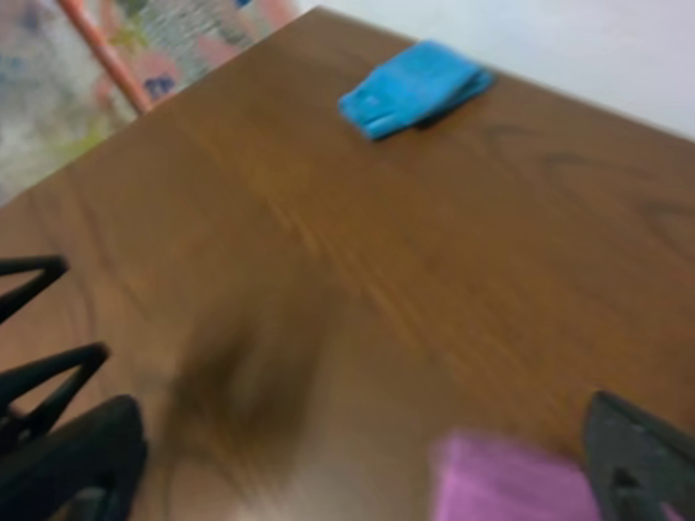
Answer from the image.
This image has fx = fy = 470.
Measured in 3D, the distance from the spot at x=3, y=242 to the spot at x=10, y=391 is 55.2 cm.
Checking the spot at x=10, y=391 against the spot at x=264, y=138, the one with less depth is the spot at x=10, y=391.
The distance between the camera and the spot at x=3, y=242 comes out to 70.3 cm.
The Euclidean distance from the spot at x=264, y=138 to the spot at x=588, y=45 measures 42.5 cm.
From where the picture was taken, the spot at x=694, y=469 is about 6.4 cm away.
Checking the spot at x=5, y=227 against the spot at x=588, y=45, the farther from the camera turns out to be the spot at x=5, y=227.
In this image, the depth of the spot at x=235, y=109 is roughly 74.6 cm.
